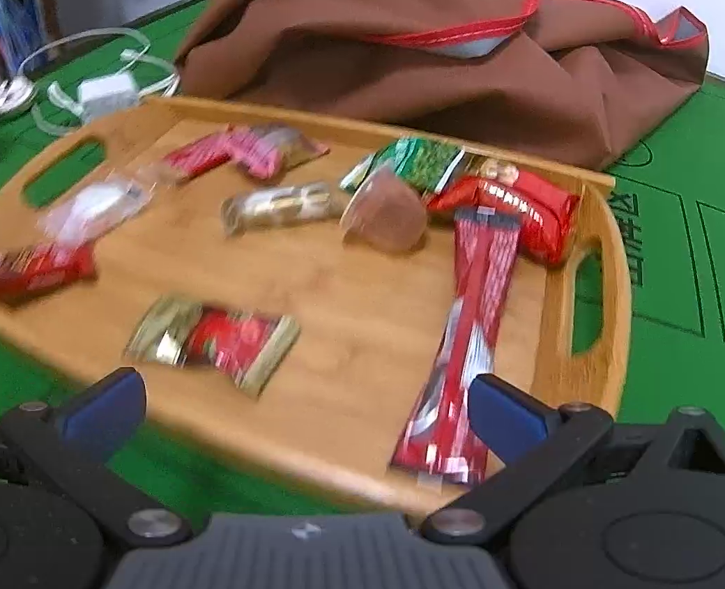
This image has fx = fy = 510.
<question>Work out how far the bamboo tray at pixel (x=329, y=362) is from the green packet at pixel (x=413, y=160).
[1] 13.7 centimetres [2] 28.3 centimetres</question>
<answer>[1]</answer>
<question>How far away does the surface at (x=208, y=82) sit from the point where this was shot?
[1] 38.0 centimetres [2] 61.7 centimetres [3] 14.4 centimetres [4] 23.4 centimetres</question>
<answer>[1]</answer>
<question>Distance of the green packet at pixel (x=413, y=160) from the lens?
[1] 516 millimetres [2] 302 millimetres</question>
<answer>[2]</answer>
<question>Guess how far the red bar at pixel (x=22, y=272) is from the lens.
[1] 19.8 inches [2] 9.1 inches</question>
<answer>[2]</answer>
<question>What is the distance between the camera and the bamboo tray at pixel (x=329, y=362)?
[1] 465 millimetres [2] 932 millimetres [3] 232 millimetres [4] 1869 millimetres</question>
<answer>[3]</answer>
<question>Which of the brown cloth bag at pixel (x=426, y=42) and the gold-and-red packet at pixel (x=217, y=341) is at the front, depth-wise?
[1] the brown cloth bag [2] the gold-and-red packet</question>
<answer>[2]</answer>
